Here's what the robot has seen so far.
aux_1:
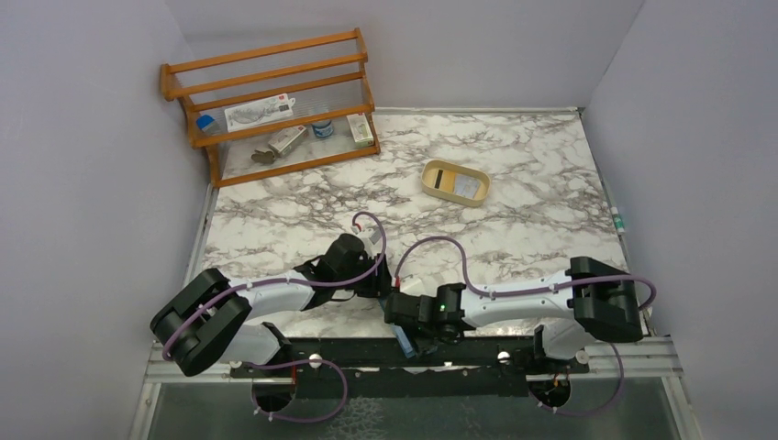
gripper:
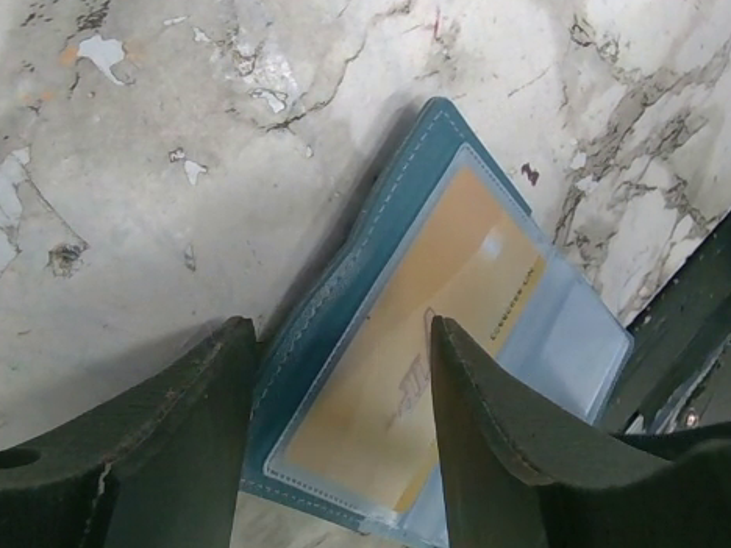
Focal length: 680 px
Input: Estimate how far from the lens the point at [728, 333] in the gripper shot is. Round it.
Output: Looks like 34 cm.
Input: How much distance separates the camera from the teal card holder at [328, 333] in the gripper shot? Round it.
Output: It's roughly 16 cm from the lens.
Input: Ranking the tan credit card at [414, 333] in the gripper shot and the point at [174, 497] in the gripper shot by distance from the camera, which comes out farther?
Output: The tan credit card at [414, 333] in the gripper shot is further.
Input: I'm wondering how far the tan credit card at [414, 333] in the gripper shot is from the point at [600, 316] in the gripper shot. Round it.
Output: About 9 cm, straight-line.
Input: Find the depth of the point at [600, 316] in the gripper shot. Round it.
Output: Estimated at 24 cm.
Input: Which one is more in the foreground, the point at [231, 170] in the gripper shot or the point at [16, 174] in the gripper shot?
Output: The point at [16, 174] in the gripper shot is nearer the lens.
